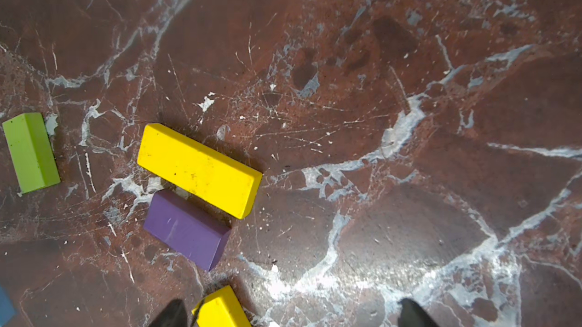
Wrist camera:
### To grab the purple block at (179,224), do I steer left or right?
left

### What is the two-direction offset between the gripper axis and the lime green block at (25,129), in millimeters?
224 left / 25 down

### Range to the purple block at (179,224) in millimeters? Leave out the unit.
225

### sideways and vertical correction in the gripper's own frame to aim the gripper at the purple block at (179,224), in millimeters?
82 left / 67 down

